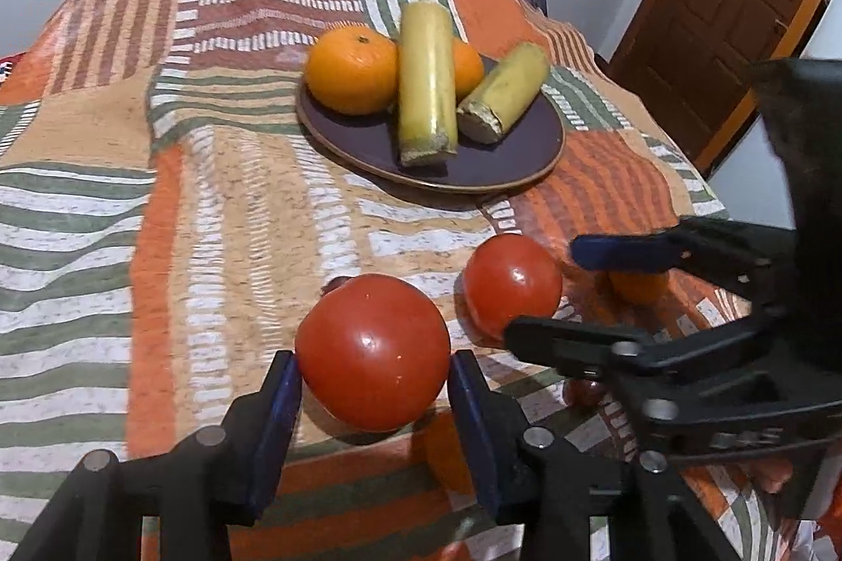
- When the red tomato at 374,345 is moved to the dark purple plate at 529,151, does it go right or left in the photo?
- Right
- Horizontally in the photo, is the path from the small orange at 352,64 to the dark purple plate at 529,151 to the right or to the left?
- Right
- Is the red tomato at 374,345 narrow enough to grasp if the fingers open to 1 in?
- No
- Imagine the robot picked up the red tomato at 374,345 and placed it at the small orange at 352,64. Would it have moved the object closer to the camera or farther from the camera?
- Farther
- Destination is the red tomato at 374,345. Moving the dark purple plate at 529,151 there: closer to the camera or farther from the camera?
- Closer
